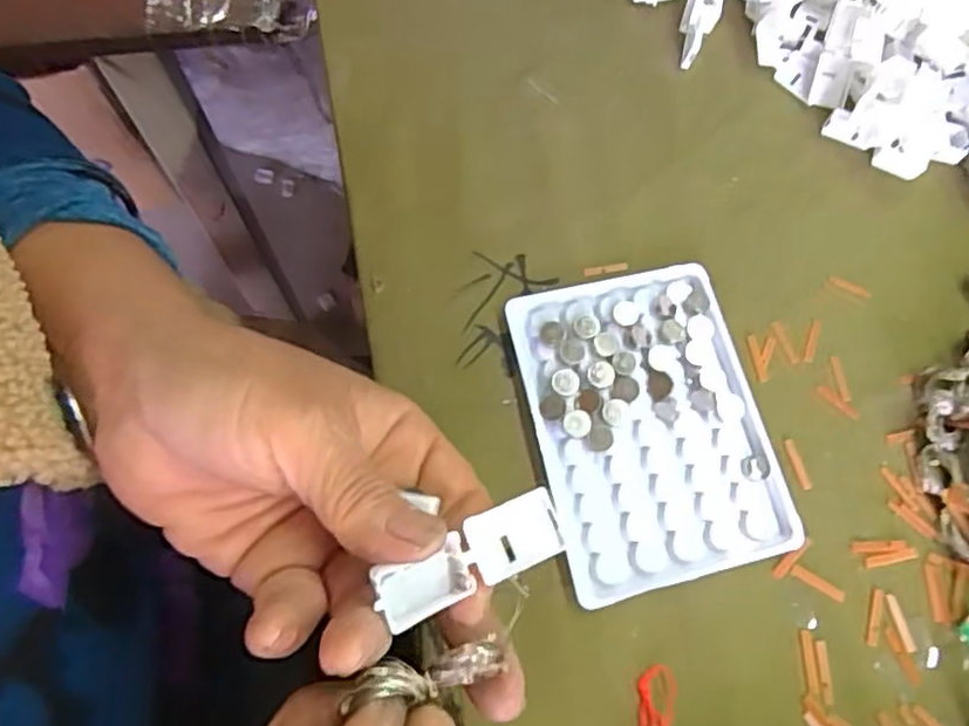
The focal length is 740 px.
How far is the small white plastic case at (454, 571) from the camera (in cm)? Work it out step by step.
Edges: (374, 607), (555, 517)
True size ≈ 5.9 cm
Apparent size = √((555 - 374)² + (607 - 517)²) = 202 px
Depth = focal length × true size / apparent size = 740 × 5.9 / 202 = 21.6 cm
